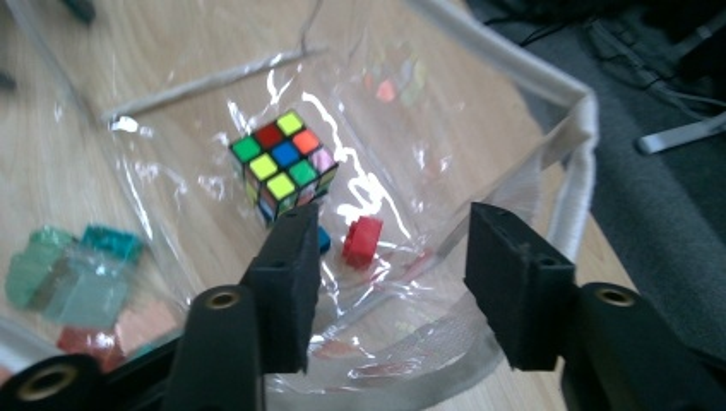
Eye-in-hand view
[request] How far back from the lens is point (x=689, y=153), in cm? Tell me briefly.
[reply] Point (x=689, y=153) lies at roughly 144.7cm from the camera.
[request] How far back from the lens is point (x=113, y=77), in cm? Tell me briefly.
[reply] Point (x=113, y=77) lies at roughly 31.8cm from the camera.
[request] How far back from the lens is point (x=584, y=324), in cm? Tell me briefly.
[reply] Point (x=584, y=324) lies at roughly 6.3cm from the camera.
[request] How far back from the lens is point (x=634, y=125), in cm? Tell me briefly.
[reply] Point (x=634, y=125) lies at roughly 142.9cm from the camera.
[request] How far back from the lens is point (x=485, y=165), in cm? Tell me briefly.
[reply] Point (x=485, y=165) lies at roughly 37.3cm from the camera.
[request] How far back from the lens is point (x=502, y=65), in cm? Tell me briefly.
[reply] Point (x=502, y=65) lies at roughly 13.6cm from the camera.
